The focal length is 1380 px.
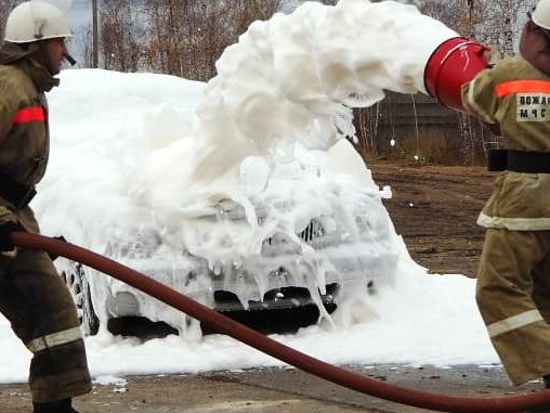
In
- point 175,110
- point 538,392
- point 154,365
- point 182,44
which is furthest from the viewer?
point 182,44

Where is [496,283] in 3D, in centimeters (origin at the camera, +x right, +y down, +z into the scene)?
(89, 31, 554)

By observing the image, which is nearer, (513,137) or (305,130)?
(513,137)

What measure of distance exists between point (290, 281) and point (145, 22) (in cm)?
3810

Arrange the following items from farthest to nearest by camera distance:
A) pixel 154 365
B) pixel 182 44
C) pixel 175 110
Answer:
pixel 182 44
pixel 175 110
pixel 154 365

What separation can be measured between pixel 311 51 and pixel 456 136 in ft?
96.6

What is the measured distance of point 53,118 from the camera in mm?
9216

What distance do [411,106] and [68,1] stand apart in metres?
33.7

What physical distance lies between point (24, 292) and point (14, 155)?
0.54 m

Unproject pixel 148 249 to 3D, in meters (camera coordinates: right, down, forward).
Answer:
(-0.66, 0.23, 7.22)

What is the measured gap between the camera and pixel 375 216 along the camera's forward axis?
7.71 m

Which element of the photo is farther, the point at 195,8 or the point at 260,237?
the point at 195,8

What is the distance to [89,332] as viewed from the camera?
24.4ft

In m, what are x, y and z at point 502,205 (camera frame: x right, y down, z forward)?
(0.92, 0.00, 5.55)

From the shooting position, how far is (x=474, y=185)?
77.1ft

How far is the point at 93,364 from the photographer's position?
269 inches

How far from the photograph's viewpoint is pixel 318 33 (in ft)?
21.4

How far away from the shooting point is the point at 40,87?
547 cm

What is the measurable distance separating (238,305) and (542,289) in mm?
2019

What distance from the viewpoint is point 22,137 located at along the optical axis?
17.5 ft

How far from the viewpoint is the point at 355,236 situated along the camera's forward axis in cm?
754

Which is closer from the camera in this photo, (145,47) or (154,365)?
(154,365)

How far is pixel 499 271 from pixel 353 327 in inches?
80.6
